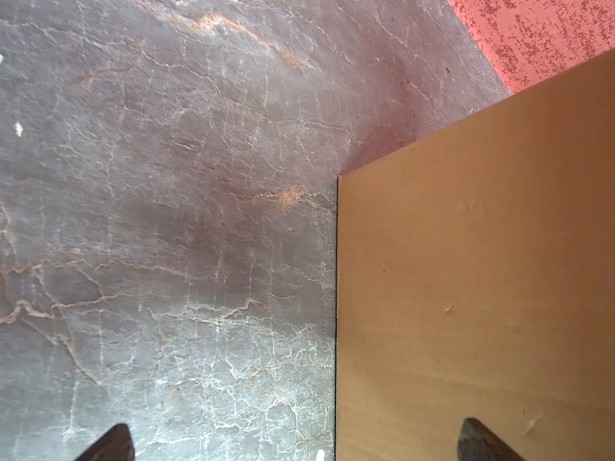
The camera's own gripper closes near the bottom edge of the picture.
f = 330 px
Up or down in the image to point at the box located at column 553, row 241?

Up, in the image.

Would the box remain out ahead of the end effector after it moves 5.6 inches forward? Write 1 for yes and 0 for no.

0

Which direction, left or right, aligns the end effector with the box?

Pretty sure it's right.

